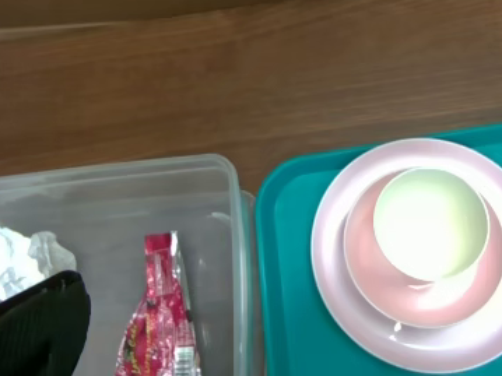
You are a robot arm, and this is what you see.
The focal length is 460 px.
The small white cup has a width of 0.074 meters.
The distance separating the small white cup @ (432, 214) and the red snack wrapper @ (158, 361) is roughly 0.244 meters.
